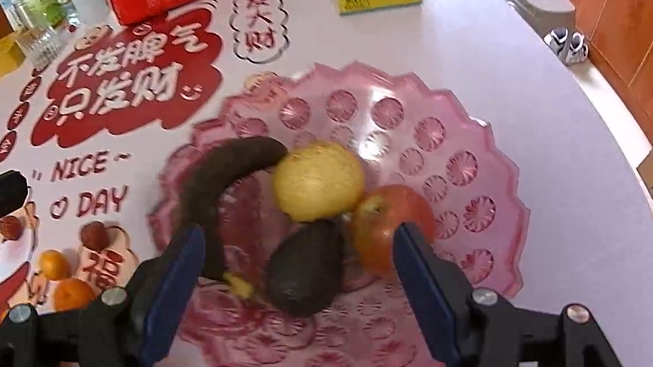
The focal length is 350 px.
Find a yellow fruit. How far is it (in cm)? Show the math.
Location: (317, 181)
Endpoints: (275, 195), (361, 167)
Size in the image = √((361 − 275)² + (195 − 167)²) = 90 px
Actual size ≈ 6.8 cm
Distance = focal length × actual size / size in the image = 350 × 6.8 / 90 = 26.4 cm
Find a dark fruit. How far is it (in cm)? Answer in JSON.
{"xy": [304, 271], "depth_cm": 21.8}
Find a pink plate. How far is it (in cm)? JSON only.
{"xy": [358, 353], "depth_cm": 19.3}
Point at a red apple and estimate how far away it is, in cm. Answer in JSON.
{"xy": [387, 206], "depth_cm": 23.5}
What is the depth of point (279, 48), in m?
0.452
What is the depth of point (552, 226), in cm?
25.6
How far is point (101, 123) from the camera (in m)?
0.412
